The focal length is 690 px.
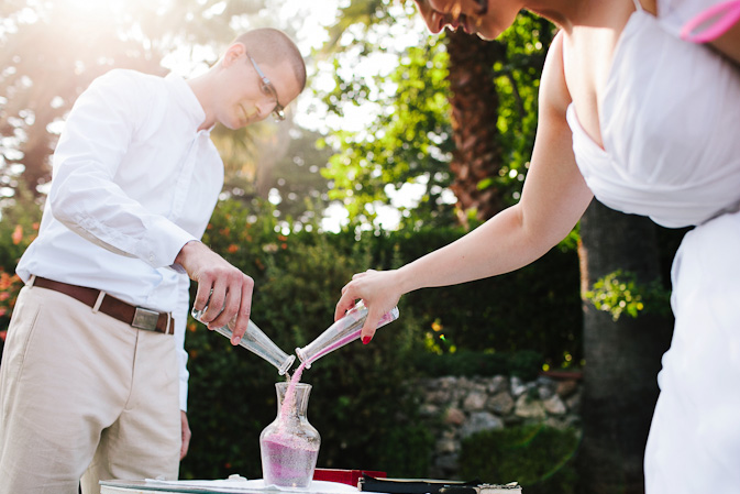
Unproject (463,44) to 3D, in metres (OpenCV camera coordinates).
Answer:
(1.24, -2.69, 9.19)

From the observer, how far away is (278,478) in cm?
203

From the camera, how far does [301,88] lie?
3.12 m

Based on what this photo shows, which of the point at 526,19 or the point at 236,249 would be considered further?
the point at 526,19

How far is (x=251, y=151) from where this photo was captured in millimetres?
14044

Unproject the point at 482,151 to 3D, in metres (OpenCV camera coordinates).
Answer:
(1.44, -1.23, 8.90)

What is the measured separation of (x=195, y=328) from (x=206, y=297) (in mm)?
4482

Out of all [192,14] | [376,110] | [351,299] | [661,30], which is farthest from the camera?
[192,14]

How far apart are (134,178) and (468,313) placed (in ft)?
17.9

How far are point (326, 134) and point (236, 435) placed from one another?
2476 cm

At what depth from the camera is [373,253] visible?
24.6 ft

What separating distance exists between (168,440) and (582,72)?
2079 millimetres

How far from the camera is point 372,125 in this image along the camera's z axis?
42.7 ft

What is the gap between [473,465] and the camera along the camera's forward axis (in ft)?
19.2

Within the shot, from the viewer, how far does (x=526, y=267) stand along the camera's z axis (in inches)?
291

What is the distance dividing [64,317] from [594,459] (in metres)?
4.76

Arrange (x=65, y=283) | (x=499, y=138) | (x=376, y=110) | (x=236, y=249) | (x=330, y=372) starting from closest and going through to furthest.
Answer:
(x=65, y=283), (x=330, y=372), (x=236, y=249), (x=499, y=138), (x=376, y=110)

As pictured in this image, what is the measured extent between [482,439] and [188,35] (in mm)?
14310

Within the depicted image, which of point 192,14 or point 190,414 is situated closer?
point 190,414

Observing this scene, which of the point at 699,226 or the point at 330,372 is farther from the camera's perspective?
the point at 330,372

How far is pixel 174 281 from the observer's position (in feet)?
8.58

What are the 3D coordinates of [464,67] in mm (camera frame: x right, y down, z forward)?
(1251, -2372, 9155)

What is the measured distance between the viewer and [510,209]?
175cm
